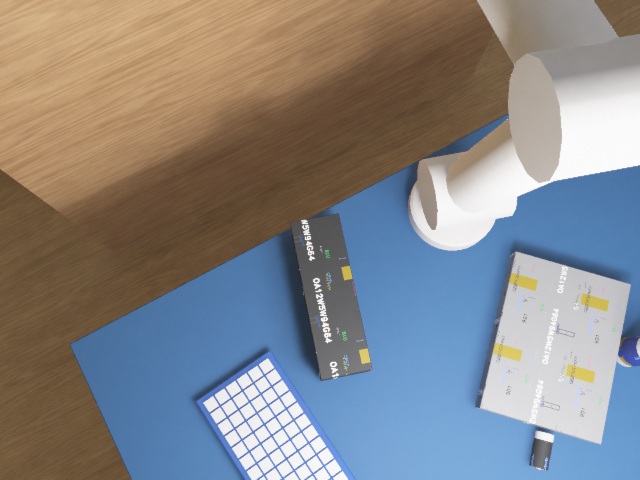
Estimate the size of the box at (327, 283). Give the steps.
True span ≈ 22.6 cm
Edge pixels: (315, 218), (346, 375)
Span in pixels = √((346 − 315)² + (375 − 218)²) = 160 px
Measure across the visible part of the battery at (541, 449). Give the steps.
True span ≈ 4.8 cm
Edge pixels: (538, 468), (544, 433)
Span in pixels = √((544 − 538)² + (468 − 433)²) = 36 px
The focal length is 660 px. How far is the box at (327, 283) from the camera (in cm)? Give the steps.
Distance = focal length × true span / span in pixels = 660 × 22.6 / 160 = 93.2 cm
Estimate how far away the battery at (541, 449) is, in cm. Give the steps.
Distance = focal length × true span / span in pixels = 660 × 4.8 / 36 = 88.0 cm
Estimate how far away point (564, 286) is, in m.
0.973
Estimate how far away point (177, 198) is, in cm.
168.0
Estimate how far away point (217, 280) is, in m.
1.003
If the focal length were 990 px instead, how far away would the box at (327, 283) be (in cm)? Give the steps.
Distance = focal length × true span / span in pixels = 990 × 22.6 / 160 = 139.8 cm
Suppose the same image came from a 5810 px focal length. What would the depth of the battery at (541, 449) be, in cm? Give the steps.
Distance = focal length × true span / span in pixels = 5810 × 4.8 / 36 = 774.7 cm
